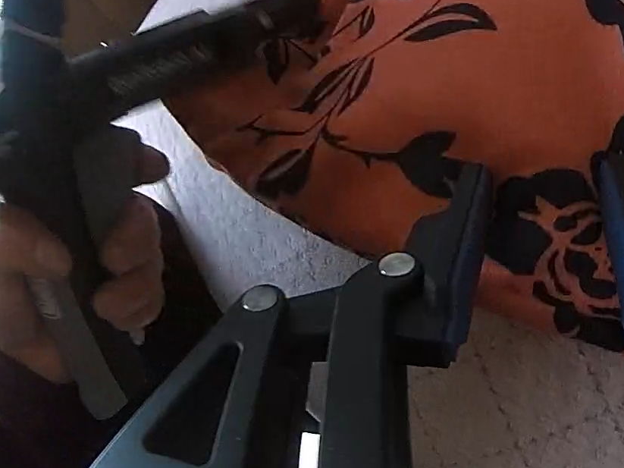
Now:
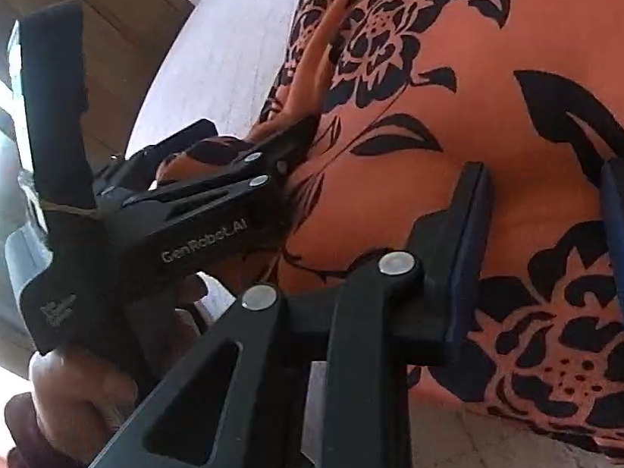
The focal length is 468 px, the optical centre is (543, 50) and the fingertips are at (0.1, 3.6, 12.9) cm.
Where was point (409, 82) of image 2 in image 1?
out of view
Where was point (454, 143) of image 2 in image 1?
[507, 23]
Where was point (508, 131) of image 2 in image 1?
[560, 14]
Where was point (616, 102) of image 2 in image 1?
out of view
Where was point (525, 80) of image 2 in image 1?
out of view
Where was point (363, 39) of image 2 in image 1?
out of view
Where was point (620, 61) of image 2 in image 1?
out of view
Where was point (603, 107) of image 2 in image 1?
out of view
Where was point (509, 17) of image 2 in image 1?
out of view
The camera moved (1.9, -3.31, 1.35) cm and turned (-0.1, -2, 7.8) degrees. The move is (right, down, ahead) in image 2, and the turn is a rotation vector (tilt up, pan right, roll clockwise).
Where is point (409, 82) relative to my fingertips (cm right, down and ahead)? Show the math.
In image 1: out of view, so can't triangulate
Estimated depth ≈ 13.9 cm
Right of the camera = (x - centre x) * depth / focal length = (409 - 543) * 13.9 / 468 = -4.0 cm
Down from the camera = (y - centre y) * depth / focal length = (82 - 50) * 13.9 / 468 = 1.0 cm
From the fingertips = (right, down, depth) - fingertips = (-4.0, 1.0, 13.9) - (0.1, 3.6, 12.9) = (-4.1, -2.6, 1.0) cm
Would the fingertips close on that exact spot? no
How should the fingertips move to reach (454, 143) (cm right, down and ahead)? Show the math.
In image 1: (507, 23)
Lens distortion: small
With the camera's turn undone = (507, 23) rotated by (0.1, 2, -7.8) degrees = (520, 26)
Parallax in y = 26 - 143 = -117 px
Pixels from centre = 26 - 50 = -24 px
Depth = (focal length * move down - pixels from centre * move ahead) / parallax = (468 * (-3.31) - (-24) * 1.35) / (-117) = (-1549.08 - (-32.4)) / (-117) = -1516.68 / (-117) = 13.0 cm
Right of the camera = (x - centre x) * depth / focal length = (454 - 543) * 13.0 / 468 = -2.5 cm
Down from the camera = (y - centre y) * depth / focal length = (143 - 50) * 13.0 / 468 = 2.6 cm
From the fingertips = (right, down, depth) - fingertips = (-2.5, 2.6, 13.0) - (0.1, 3.6, 12.9) = (-2.6, -1.0, 0.1) cm
Would the fingertips close on that exact spot? maybe
